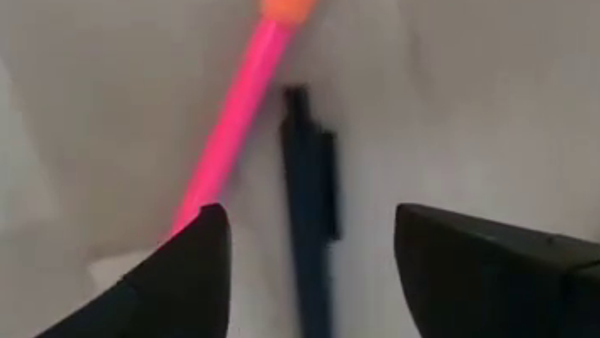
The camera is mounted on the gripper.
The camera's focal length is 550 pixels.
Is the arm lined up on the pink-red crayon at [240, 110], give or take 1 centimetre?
Nope.
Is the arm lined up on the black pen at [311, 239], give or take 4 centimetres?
Yep.
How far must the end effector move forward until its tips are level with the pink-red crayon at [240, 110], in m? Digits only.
0.025
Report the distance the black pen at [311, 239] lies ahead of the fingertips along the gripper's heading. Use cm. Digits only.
2.6
